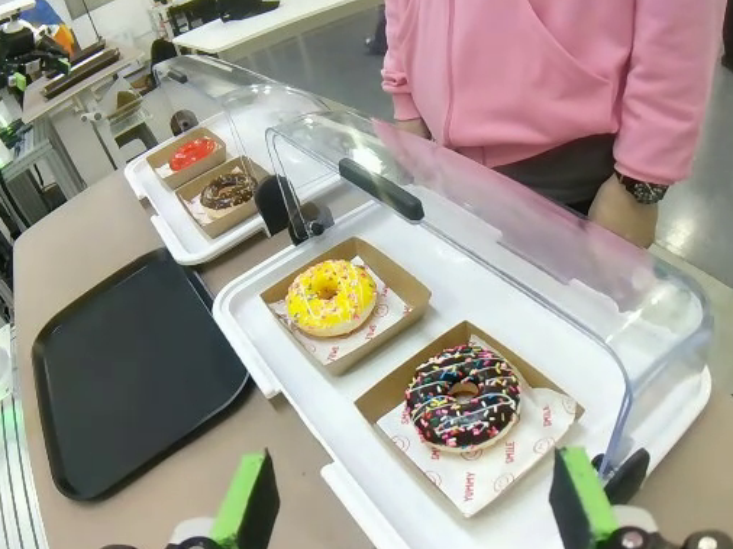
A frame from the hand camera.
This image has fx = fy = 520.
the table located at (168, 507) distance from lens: 42 cm.
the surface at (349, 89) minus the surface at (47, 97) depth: 114 cm.
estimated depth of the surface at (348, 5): 173 cm.
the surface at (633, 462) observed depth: 30 cm.
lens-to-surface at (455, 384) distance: 40 cm.
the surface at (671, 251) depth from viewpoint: 161 cm.
